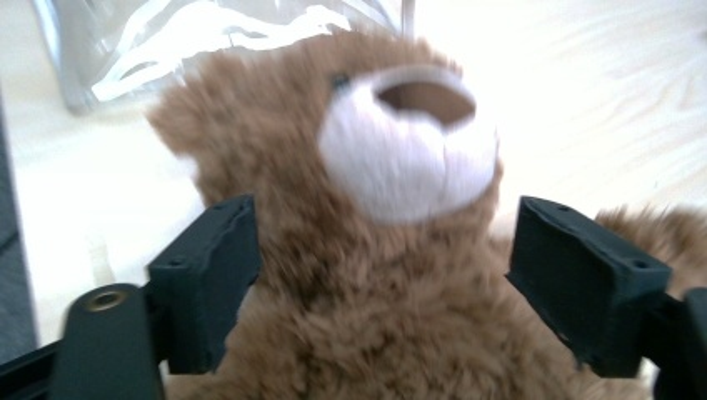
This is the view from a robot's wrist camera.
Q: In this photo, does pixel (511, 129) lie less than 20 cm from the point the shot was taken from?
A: no
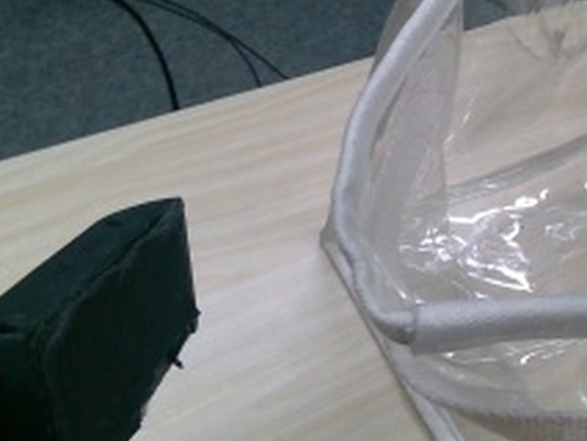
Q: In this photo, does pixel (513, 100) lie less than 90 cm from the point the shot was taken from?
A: yes
